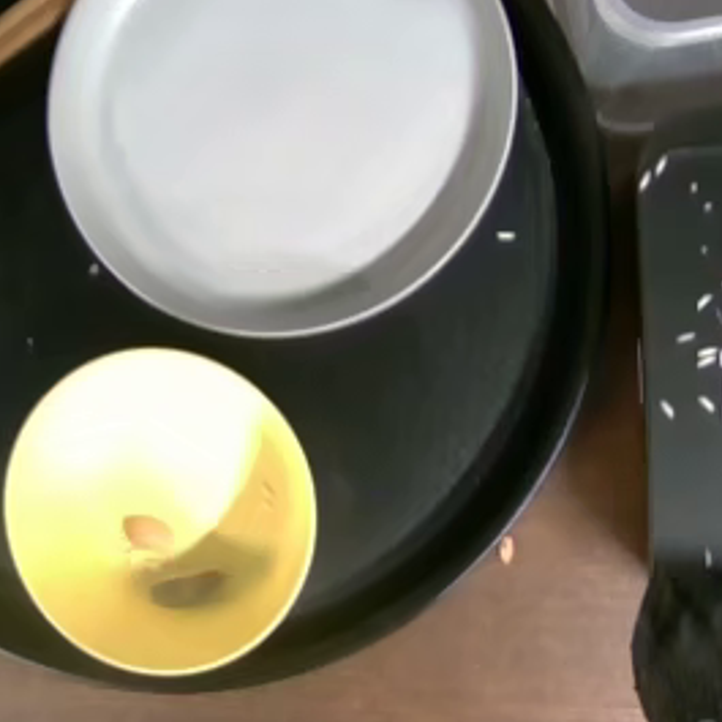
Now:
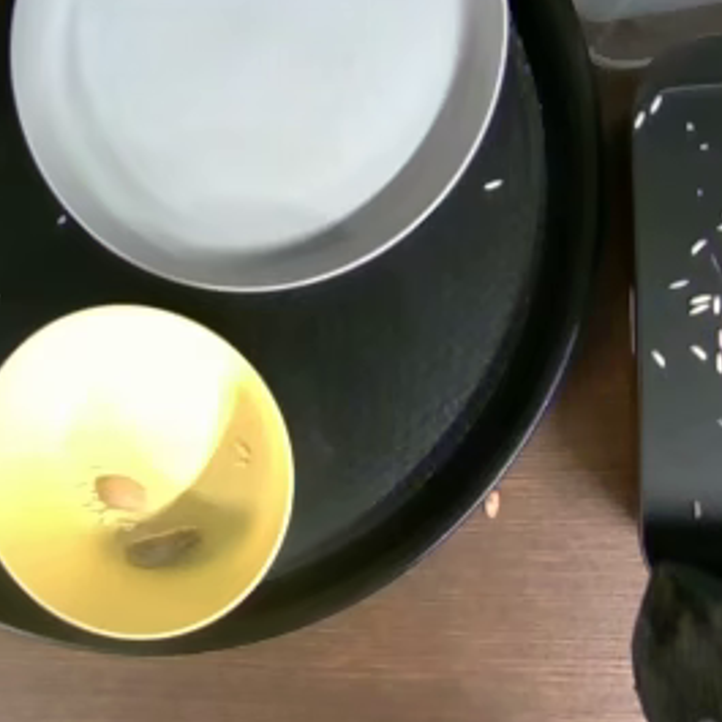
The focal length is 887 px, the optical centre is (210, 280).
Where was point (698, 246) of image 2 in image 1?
[704, 301]
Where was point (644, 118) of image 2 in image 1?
[649, 178]
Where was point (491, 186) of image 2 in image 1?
[505, 237]
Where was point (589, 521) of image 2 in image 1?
[601, 568]
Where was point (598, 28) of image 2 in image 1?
[603, 94]
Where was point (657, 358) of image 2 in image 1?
[666, 408]
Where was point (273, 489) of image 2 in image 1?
[296, 530]
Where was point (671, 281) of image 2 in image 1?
[678, 334]
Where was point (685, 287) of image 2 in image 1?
[692, 340]
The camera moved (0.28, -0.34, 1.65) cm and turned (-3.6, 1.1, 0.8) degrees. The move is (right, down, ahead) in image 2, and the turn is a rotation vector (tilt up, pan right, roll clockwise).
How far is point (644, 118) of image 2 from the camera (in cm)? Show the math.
Match in image 1: (649, 178)
Lens distortion: small
Without the rotation = (649, 178) rotated by (3.6, -1.1, -0.8) degrees = (630, 116)
Shift in x = 630 − 644 = -14 px
Pixels from centre = 630 − 210 = 420 px
Depth = (focal length × move right − pixels from centre × move ahead) / shift = (887 × 0.28 − 420 × 1.65) / (-14) = (248.36 − 693) / (-14) = -444.64 / (-14) = 31.8 cm
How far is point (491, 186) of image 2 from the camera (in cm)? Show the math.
Match in image 1: (505, 237)
Lens distortion: small
Without the rotation = (505, 237) rotated by (3.6, -1.1, -0.8) degrees = (487, 177)
Shift in y = 177 − 186 = -9 px, too small to triangulate
Depth by eye ≈ 33.2 cm
